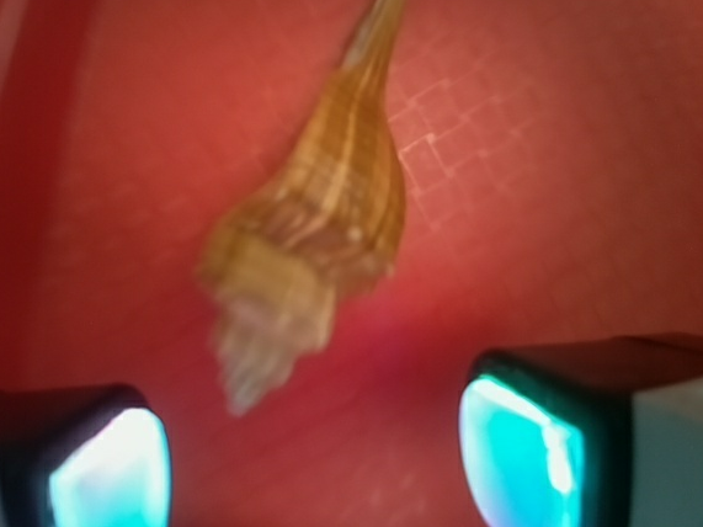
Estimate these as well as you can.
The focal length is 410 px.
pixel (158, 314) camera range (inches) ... 3.4
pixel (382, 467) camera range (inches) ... 3.7
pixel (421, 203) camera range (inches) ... 3.6
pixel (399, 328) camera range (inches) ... 3.6
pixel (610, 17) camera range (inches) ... 3.7
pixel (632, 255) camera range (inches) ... 3.8
